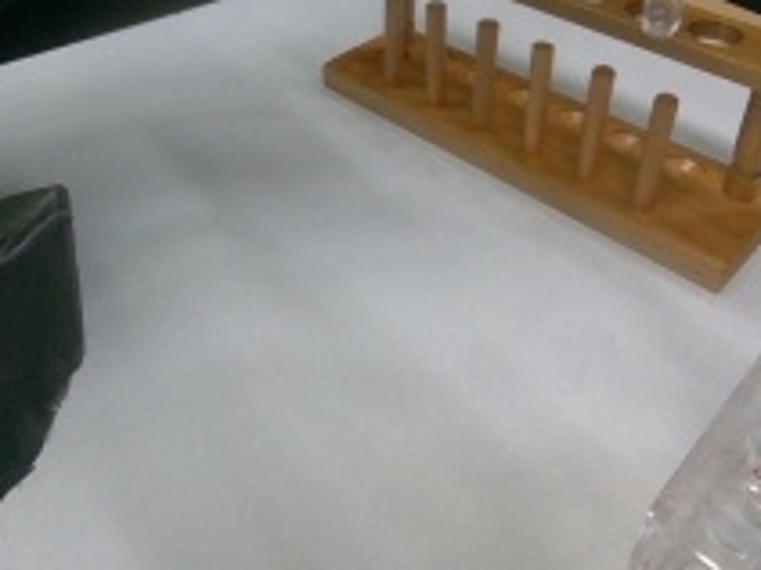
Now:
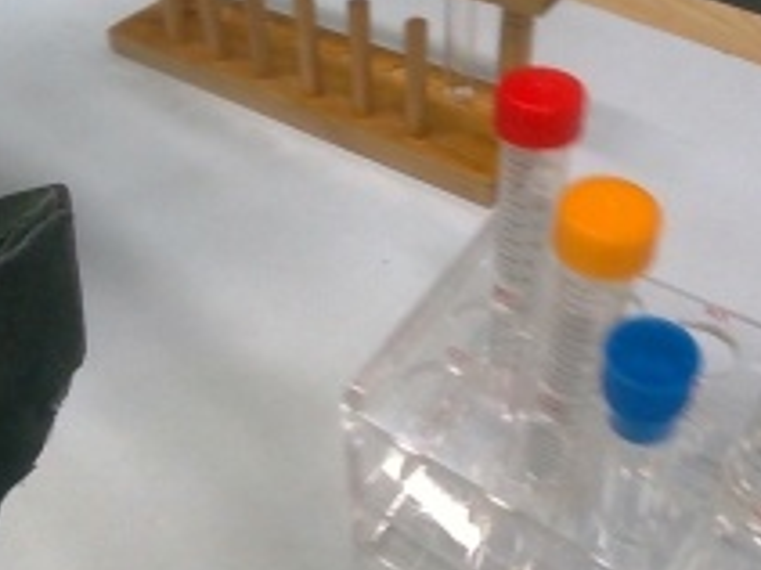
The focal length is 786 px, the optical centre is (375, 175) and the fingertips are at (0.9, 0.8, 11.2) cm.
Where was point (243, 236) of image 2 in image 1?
[461, 292]
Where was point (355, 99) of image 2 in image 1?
[580, 165]
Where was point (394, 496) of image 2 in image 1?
out of view
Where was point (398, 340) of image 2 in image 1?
[699, 455]
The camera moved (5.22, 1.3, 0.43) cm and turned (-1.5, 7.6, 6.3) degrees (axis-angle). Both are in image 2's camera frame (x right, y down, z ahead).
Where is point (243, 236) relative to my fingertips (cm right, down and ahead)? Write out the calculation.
Match in image 1: (461, 292)
Lens distortion: small
Without the rotation = (461, 292) rotated by (1.5, -7.6, -6.3) degrees = (368, 266)
Shift in x = 368 - 243 = 125 px
Pixels from centre = 368 - 375 = -7 px
Depth = (focal length × move right - pixels from centre × move ahead) / shift = (786 × 5.22 - (-7) × 0.43) / 125 = (4102.92 - (-3.01)) / 125 = 4105.93 / 125 = 32.8 cm
Right of the camera = (x - centre x) × depth / focal length = (243 - 375) × 32.8 / 786 = -5.5 cm
Down from the camera = (y - centre y) × depth / focal length = (236 - 175) × 32.8 / 786 = 2.5 cm
From the fingertips = (right, down, depth) - fingertips = (-5.5, 2.5, 32.8) - (0.9, 0.8, 11.2) = (-6.4, 1.7, 21.6) cm
Between the fingers? no
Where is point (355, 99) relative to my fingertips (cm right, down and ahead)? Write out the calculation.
Match in image 1: (580, 165)
Lens distortion: small
Without the rotation = (580, 165) rotated by (1.5, -7.6, -6.3) degrees = (469, 129)
Shift in x = 469 - 355 = 114 px
Pixels from centre = 469 - 375 = 94 px
Depth = (focal length × move right - pixels from centre × move ahead) / shift = (786 × 5.22 - 94 × 0.43) / 114 = (4102.92 - 40.42) / 114 = 4062.5 / 114 = 35.6 cm
Right of the camera = (x - centre x) × depth / focal length = (355 - 375) × 35.6 / 786 = -0.9 cm
Down from the camera = (y - centre y) × depth / focal length = (99 - 175) × 35.6 / 786 = -3.4 cm
From the fingertips = (right, down, depth) - fingertips = (-0.9, -3.4, 35.6) - (0.9, 0.8, 11.2) = (-1.8, -4.2, 24.4) cm
Between the fingers? no
